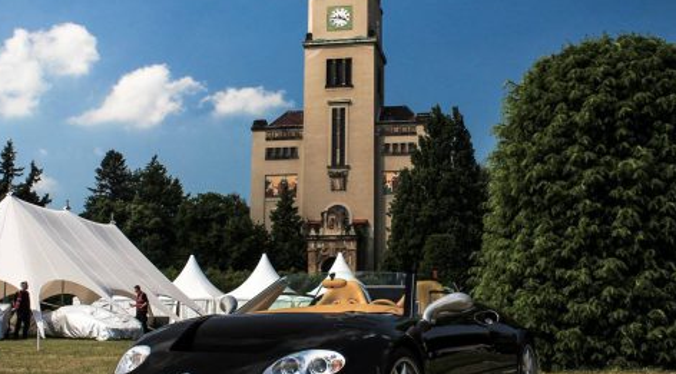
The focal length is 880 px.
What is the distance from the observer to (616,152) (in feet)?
41.8

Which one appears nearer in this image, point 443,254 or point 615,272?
point 615,272

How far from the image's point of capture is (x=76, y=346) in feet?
66.7

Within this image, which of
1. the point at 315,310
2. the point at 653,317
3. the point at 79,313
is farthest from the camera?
the point at 79,313

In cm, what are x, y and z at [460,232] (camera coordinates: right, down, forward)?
(965, 361, 6931)

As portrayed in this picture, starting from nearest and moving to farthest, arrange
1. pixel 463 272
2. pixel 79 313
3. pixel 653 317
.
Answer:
pixel 653 317 → pixel 79 313 → pixel 463 272

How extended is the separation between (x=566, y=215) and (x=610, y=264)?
0.97 meters

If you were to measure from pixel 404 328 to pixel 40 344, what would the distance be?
16983mm

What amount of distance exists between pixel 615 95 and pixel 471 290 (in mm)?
3803

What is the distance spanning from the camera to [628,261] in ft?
40.8

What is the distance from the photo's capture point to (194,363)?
4.68m

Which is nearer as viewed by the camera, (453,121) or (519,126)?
(519,126)

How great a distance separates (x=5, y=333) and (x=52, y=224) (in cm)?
321

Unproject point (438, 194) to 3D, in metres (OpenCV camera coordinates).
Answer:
(8.09, 0.57, 70.45)

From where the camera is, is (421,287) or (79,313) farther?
(79,313)

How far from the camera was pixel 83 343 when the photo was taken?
22.2 meters

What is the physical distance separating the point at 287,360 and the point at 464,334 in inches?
78.1

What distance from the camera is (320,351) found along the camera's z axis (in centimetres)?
461

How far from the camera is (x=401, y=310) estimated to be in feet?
19.6

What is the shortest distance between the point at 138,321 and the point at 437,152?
49.5 m

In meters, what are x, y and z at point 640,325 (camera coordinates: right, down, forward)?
(4.20, 1.93, 12.22)

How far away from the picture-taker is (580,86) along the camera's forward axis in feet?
42.4

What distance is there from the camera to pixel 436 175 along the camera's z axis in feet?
234
